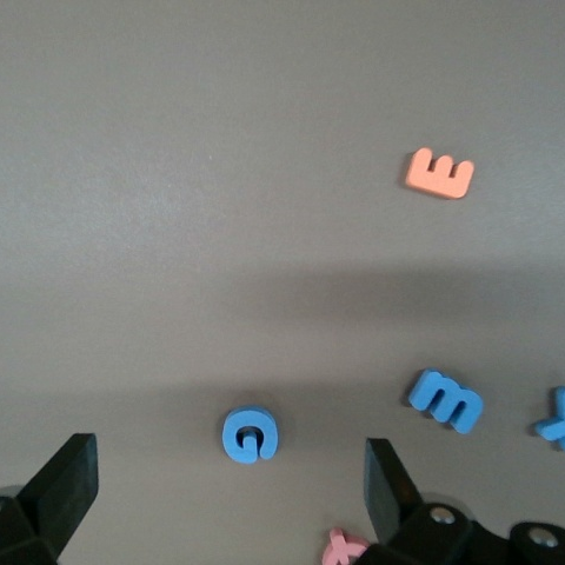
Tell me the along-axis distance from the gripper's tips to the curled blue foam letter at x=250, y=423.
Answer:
3.6 inches
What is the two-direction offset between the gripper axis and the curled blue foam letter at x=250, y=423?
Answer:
Right: 0.2 inches, down: 0.9 inches
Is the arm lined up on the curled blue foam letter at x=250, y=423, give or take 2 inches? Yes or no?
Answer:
Yes
